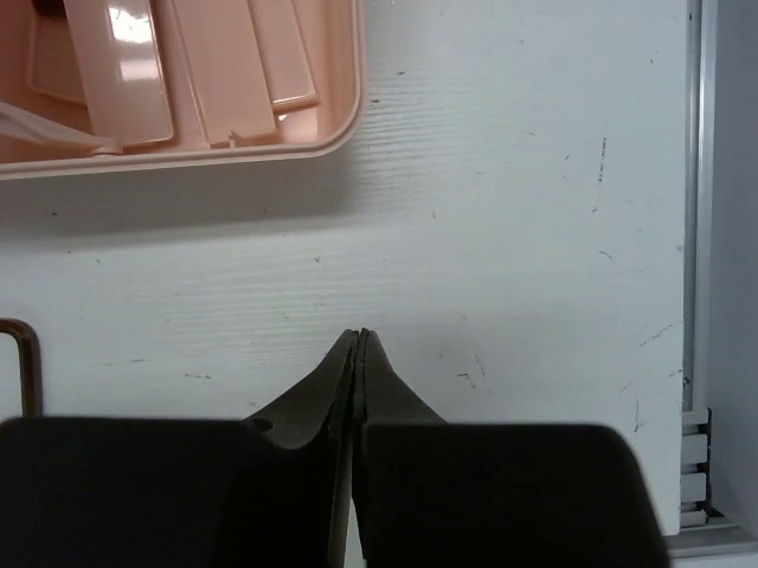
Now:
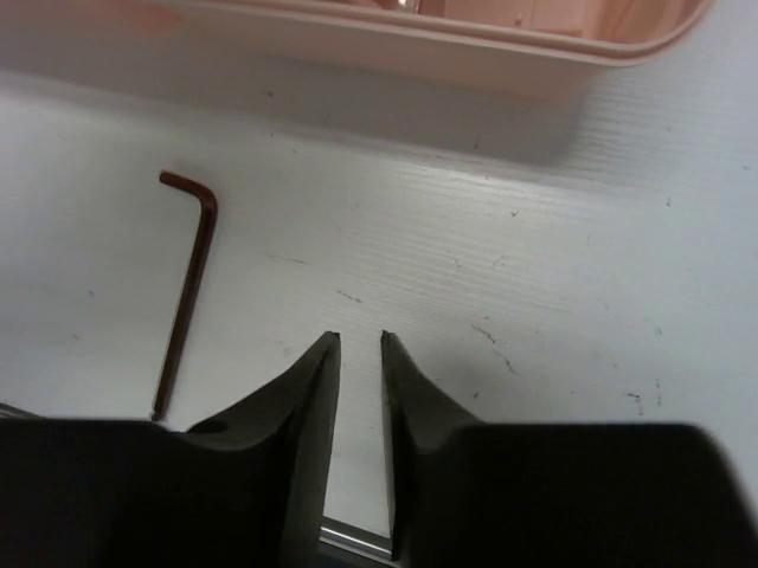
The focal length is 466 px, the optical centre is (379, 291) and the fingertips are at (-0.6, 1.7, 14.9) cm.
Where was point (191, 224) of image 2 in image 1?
[11, 360]
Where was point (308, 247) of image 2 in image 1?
[142, 345]
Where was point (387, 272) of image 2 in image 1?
[226, 343]
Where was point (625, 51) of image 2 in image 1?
[319, 145]
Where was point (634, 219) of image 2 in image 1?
[414, 234]
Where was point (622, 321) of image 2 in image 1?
[433, 318]
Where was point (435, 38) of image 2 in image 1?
[166, 167]
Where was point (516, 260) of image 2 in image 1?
[333, 297]
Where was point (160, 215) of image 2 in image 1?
out of view
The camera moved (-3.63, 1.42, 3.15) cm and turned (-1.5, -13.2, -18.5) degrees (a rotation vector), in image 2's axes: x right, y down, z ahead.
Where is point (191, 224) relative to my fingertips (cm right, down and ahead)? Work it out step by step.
In image 1: (11, 360)
Lens distortion: small, but there's too little parallax to triangulate reliably
Depth ≈ 28.6 cm
Right of the camera = (x - centre x) × depth / focal length = (191 - 379) × 28.6 / 466 = -11.5 cm
Down from the camera = (y - centre y) × depth / focal length = (224 - 291) × 28.6 / 466 = -4.1 cm
From the fingertips = (right, down, depth) - fingertips = (-11.5, -4.1, 28.6) - (-0.6, 1.7, 14.9) = (-10.9, -5.8, 13.7) cm
If I closed now, would that point be between the fingertips? no
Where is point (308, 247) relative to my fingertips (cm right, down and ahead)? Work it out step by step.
In image 1: (142, 345)
Lens distortion: small
Without the rotation = (142, 345) rotated by (1.5, 13.2, 18.5) degrees = (261, 274)
Disparity in x = 261 - 308 = -47 px
Pixels from centre = 261 - 379 = -118 px
Depth = (focal length × move right - pixels from centre × move ahead) / disparity = (466 × (-3.63) - (-118) × 3.15) / (-47) = (-1691.58 - (-371.7)) / (-47) = -1319.88 / (-47) = 28.1 cm
Right of the camera = (x - centre x) × depth / focal length = (308 - 379) × 28.1 / 466 = -4.3 cm
Down from the camera = (y - centre y) × depth / focal length = (247 - 291) × 28.1 / 466 = -2.7 cm
From the fingertips = (right, down, depth) - fingertips = (-4.3, -2.7, 28.1) - (-0.6, 1.7, 14.9) = (-3.7, -4.4, 13.2) cm
If I closed now, would that point be between the fingertips? no
